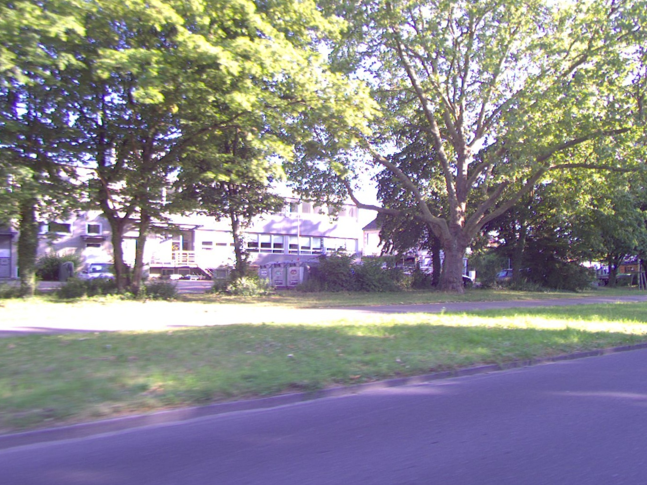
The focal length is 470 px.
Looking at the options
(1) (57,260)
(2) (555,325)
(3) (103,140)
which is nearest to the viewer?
(2) (555,325)

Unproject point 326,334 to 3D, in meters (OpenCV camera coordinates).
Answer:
(0.05, 1.58, 8.31)

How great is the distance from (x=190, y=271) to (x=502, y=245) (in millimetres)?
24091

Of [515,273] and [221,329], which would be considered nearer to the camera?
[221,329]

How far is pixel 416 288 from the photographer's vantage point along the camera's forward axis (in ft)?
78.8

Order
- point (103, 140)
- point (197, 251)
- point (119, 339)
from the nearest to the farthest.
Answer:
point (119, 339) → point (103, 140) → point (197, 251)

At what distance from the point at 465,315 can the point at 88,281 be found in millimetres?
13367

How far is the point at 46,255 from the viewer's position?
103 feet

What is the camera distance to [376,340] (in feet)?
26.8

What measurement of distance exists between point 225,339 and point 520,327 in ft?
21.9

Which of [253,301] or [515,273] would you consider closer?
[253,301]

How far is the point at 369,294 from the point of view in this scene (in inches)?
800

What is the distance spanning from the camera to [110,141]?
1821 centimetres

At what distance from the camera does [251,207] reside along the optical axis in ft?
76.2

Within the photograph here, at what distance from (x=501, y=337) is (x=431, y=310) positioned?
4.18 m

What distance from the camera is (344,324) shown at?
378 inches

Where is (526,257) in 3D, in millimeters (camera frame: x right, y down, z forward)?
(13528, 1005, 31583)

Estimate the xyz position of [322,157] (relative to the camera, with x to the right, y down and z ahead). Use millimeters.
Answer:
(-47, -2496, 14376)

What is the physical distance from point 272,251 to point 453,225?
22.4 meters

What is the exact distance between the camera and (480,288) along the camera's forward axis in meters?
24.7

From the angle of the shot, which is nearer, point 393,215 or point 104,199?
point 104,199

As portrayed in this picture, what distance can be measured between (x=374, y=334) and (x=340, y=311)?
419 centimetres

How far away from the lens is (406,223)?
84.5 ft
